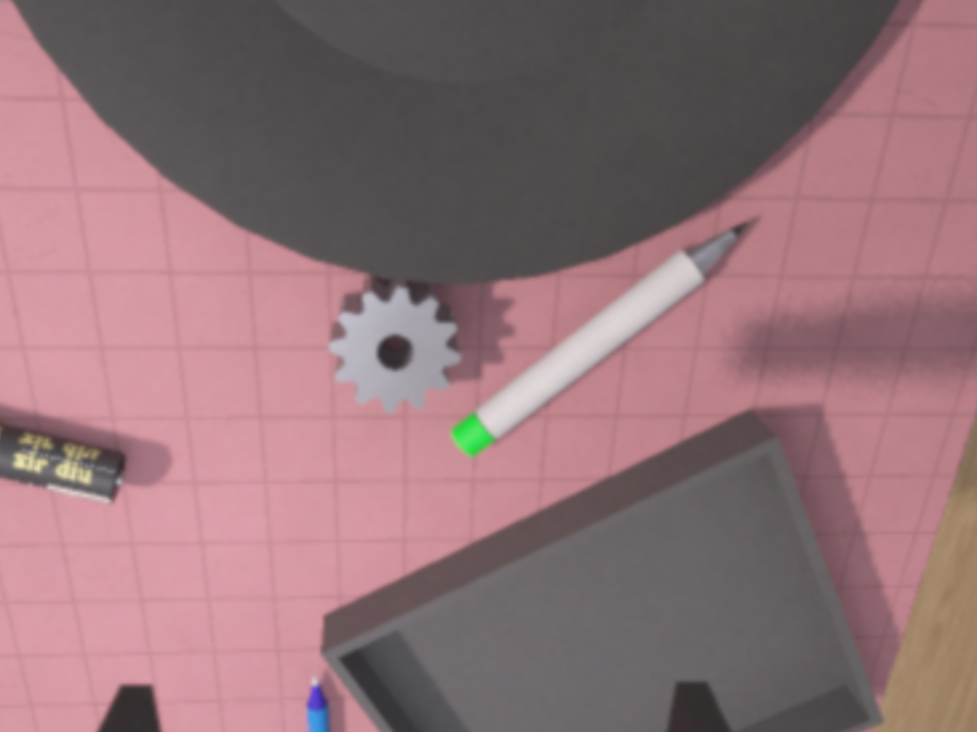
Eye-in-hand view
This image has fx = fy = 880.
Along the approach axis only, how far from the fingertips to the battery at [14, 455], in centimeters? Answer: About 14.3 centimeters
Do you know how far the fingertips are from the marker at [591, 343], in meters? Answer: About 0.168 meters
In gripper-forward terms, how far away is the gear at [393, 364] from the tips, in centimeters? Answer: About 15.1 centimeters
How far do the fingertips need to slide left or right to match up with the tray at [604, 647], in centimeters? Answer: Right 7.5 centimeters
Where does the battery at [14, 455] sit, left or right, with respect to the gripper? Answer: Left
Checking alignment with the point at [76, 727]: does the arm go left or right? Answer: Left
